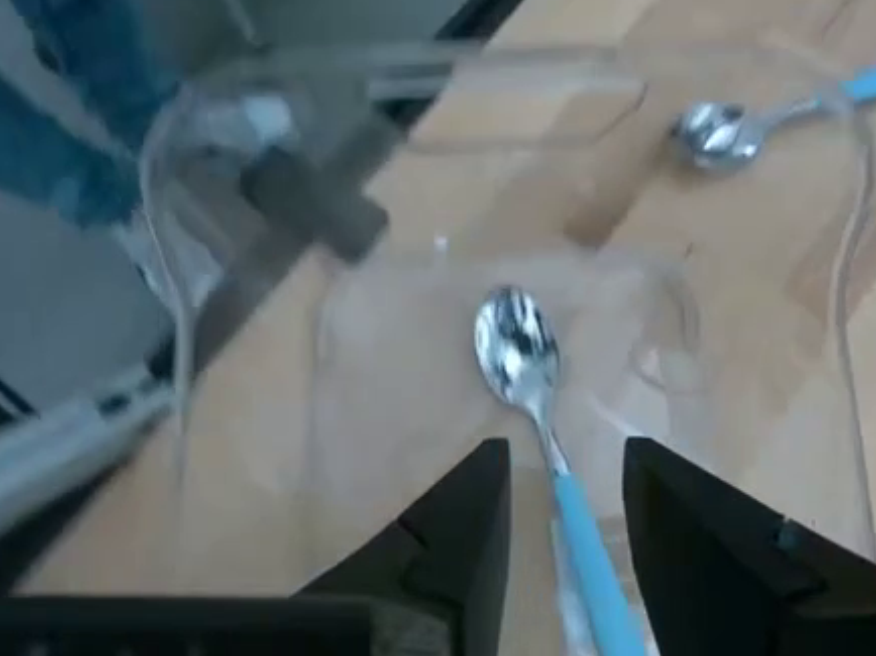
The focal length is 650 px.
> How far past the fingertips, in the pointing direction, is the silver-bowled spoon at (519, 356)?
13 centimetres
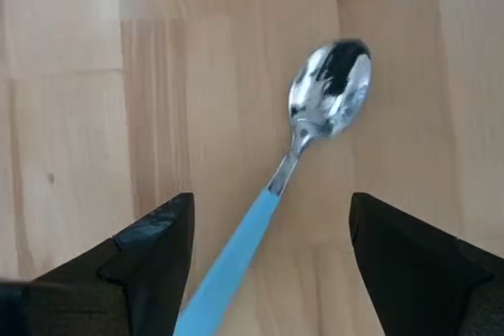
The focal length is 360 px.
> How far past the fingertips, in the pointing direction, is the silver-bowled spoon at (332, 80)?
5 centimetres
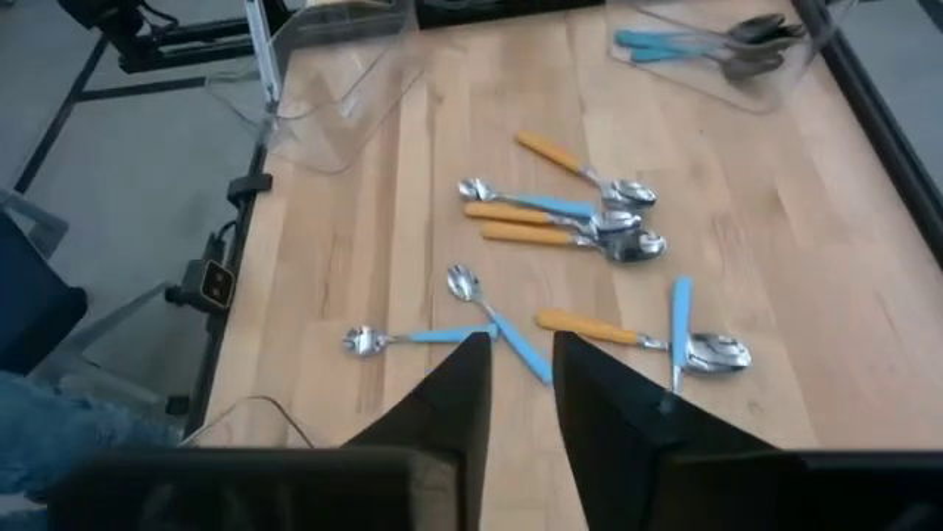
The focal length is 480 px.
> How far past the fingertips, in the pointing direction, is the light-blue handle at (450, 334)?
33 centimetres
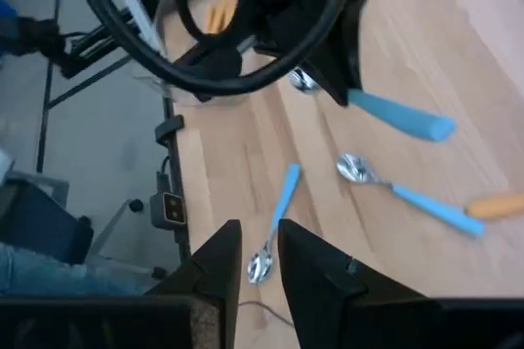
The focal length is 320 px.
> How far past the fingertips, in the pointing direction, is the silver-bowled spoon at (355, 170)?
25 centimetres
